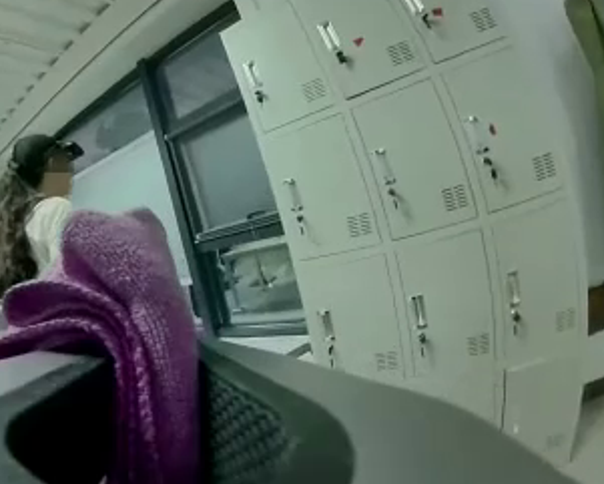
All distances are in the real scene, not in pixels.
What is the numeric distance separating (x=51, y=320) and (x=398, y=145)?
40.61 inches

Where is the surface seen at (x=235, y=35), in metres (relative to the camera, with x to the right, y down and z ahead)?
(-0.195, -0.787, 0.999)

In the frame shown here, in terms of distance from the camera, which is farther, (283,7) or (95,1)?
(95,1)

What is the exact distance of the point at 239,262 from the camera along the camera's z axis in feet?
7.21

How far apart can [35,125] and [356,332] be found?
325.5cm

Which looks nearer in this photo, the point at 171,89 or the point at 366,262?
the point at 366,262

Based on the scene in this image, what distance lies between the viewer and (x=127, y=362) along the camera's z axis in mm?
74

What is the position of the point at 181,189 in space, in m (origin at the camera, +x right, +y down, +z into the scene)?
(-0.832, -0.363, 2.025)

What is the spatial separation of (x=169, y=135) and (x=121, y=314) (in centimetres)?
224.3

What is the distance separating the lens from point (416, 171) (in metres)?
0.98

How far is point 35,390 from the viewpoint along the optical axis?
0.05 meters

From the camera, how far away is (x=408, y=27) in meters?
0.89

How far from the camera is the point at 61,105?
1977 millimetres

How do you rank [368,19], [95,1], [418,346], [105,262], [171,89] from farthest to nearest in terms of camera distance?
[171,89] → [95,1] → [418,346] → [368,19] → [105,262]

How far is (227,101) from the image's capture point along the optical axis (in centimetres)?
184.5

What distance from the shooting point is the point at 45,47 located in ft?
4.86

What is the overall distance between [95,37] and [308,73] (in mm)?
1921

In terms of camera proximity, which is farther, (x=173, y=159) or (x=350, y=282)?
(x=173, y=159)

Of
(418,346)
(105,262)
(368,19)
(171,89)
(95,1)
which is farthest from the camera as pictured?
(171,89)

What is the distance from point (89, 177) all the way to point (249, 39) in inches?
91.90

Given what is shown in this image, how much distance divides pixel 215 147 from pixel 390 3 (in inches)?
57.79

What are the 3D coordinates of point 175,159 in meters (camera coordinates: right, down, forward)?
(-0.890, -0.597, 2.028)

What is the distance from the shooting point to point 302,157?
104.3 cm
